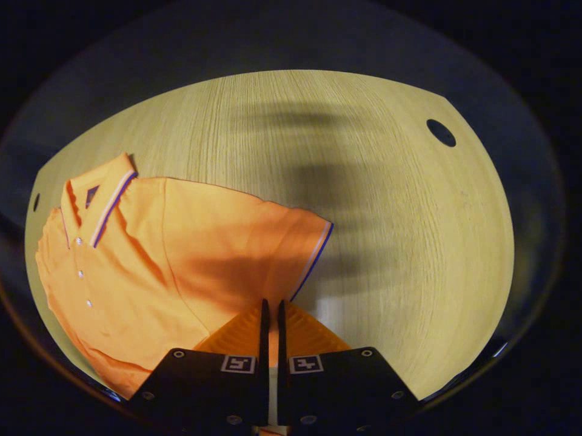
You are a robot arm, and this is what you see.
Tell me how far it is between the wooden table at 396,242 and pixel 386,134.

~5.0 in.

What's the camera depth reading for pixel 386,134?

~6.8 in.

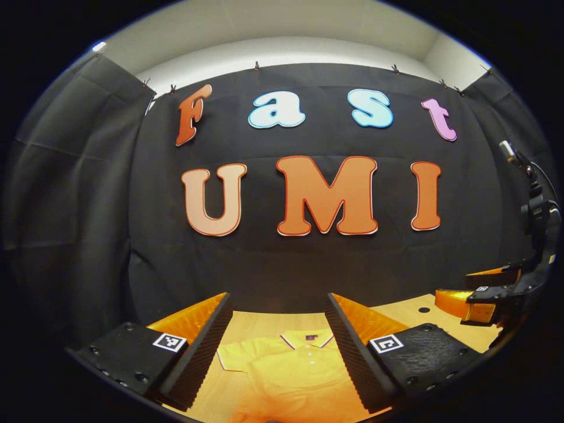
Tell me how far it is between pixel 435,180 and pixel 292,177.

~24.0 in.

What's the camera depth reading for the collar at 308,338?

~19.1 in.

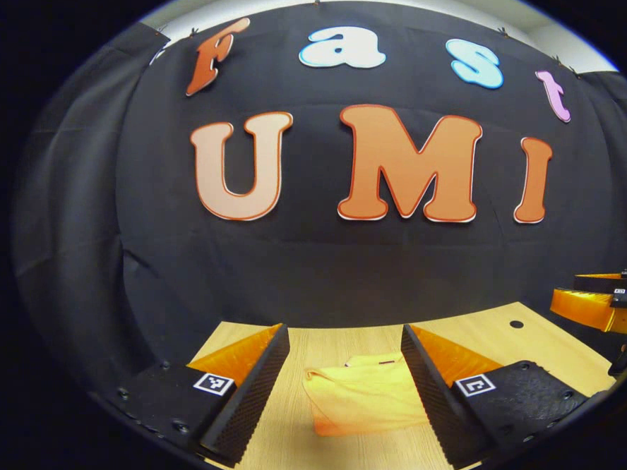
Tell me how far it is between pixel 293,284 and the booth at 346,270.

~6.2 in.

What's the camera depth reading for the booth at 346,270?

~23.4 in.

